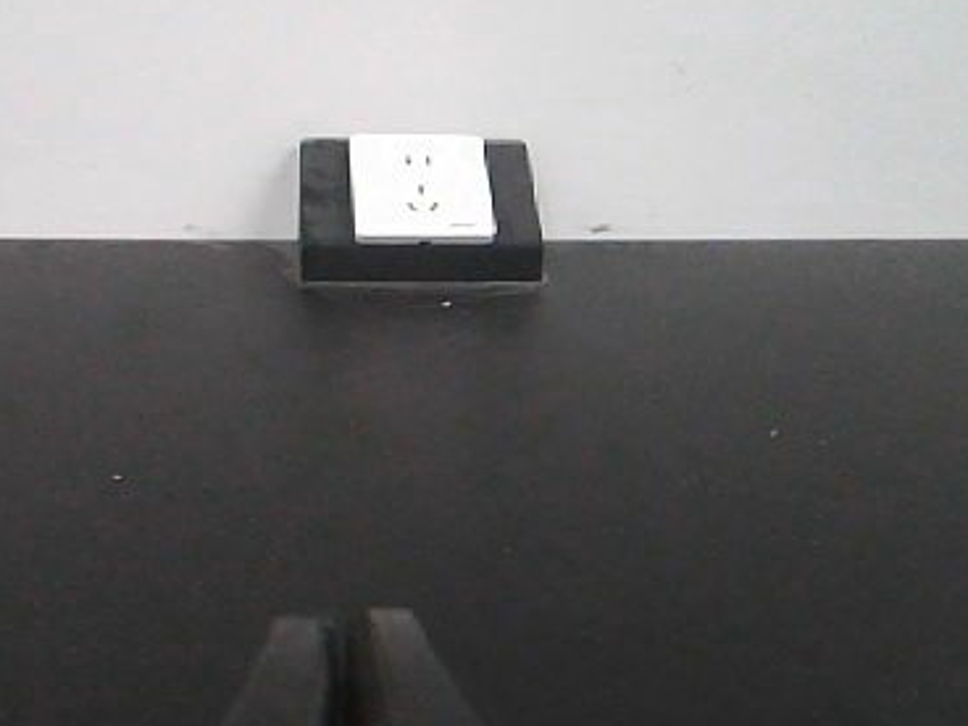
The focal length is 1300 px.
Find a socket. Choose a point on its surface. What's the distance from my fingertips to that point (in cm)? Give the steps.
Where the fingertips would meet: at (340, 700), depth ≈ 12.0 cm
Socket: at (419, 185), depth ≈ 78.2 cm
Forward = object depth - fingertip depth = 78.2 - 12.0 = 66.2 cm
Right of the fingertips ≈ 4.9 cm
Down from the fingertips ≈ -14.5 cm
Distance = sqrt(forward^2 + right^2 + down^2) = sqrt(66.2^2 + 4.9^2 + (-14.5)^2) = 67.9 cm
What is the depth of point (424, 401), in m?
0.61
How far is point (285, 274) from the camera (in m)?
0.77
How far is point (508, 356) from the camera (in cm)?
66.2
